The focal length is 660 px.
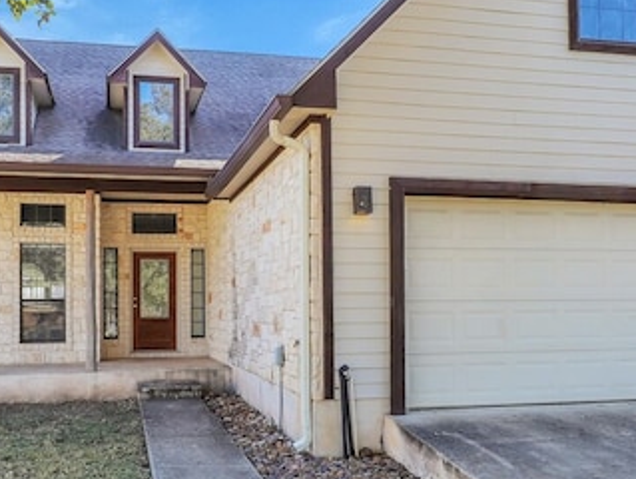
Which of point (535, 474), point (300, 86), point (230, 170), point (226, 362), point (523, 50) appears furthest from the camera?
point (226, 362)

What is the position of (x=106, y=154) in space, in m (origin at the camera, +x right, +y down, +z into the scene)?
(-3.45, -1.37, 10.49)

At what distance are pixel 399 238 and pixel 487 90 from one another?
5.72 ft

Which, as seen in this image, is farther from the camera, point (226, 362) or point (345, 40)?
point (226, 362)

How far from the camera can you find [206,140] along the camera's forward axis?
1191 centimetres

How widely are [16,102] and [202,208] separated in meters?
3.60

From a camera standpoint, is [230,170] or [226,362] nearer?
[230,170]

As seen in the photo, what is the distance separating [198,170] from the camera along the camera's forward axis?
31.2 feet

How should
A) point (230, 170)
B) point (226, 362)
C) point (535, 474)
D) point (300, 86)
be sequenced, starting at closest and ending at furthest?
1. point (535, 474)
2. point (300, 86)
3. point (230, 170)
4. point (226, 362)

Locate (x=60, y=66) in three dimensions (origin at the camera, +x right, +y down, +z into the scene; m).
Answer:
(-5.29, -3.52, 13.23)

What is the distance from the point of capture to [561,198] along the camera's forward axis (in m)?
6.80

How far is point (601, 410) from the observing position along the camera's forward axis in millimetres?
6614

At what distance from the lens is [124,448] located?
6.36 metres

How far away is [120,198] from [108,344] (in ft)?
8.51

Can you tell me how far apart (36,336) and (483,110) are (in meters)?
7.94

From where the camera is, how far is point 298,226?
6317 millimetres

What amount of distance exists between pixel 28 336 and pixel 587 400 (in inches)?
330

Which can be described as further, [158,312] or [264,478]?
[158,312]

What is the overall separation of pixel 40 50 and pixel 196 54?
11.1ft

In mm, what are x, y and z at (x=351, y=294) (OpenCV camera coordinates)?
(287, 508, 6027)

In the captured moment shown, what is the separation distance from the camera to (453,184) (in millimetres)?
6442

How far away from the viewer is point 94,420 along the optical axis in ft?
25.3

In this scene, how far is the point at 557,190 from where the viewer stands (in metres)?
6.76
